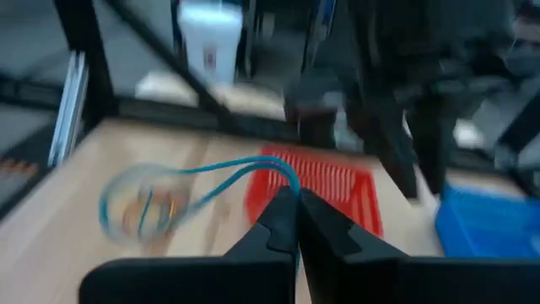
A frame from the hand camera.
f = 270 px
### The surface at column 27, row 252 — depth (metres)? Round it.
0.27 metres

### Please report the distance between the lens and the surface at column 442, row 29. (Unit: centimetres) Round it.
16 centimetres

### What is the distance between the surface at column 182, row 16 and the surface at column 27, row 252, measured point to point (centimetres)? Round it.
193 centimetres

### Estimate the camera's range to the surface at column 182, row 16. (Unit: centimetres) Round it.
186 centimetres

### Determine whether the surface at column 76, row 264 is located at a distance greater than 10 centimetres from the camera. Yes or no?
yes

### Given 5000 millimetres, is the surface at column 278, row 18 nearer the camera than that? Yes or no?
yes

